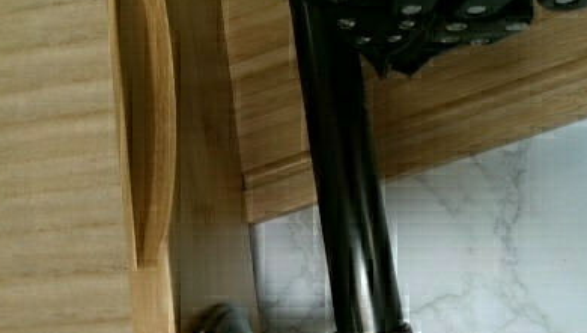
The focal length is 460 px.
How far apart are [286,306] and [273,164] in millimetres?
68

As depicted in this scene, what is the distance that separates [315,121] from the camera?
151 mm

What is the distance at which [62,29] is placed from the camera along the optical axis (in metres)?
0.24

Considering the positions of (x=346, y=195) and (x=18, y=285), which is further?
(x=18, y=285)

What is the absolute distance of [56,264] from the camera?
0.23 m

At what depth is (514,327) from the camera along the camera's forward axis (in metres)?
0.21

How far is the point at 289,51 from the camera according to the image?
22.7cm

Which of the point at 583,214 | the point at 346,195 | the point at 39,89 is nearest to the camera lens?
the point at 346,195

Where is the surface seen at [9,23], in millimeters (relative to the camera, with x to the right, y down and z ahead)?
(-148, -75, 245)

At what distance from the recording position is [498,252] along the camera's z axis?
0.21m

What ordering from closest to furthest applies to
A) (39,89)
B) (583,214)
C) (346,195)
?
(346,195) < (583,214) < (39,89)

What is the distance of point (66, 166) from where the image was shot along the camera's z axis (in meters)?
0.23

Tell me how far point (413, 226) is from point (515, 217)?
46 mm

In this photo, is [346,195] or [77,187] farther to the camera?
[77,187]

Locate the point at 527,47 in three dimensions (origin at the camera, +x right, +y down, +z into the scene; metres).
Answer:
(0.109, -0.055, 0.214)

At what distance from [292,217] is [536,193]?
11.3 cm

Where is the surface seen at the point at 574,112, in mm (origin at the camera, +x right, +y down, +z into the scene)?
(128, -25, 210)

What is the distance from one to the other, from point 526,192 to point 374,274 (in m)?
0.11

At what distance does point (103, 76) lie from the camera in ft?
0.77

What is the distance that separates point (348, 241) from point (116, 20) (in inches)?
3.73

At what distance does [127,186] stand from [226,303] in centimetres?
6.3

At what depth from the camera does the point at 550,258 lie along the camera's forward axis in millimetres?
207

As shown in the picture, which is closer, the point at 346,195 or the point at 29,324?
the point at 346,195
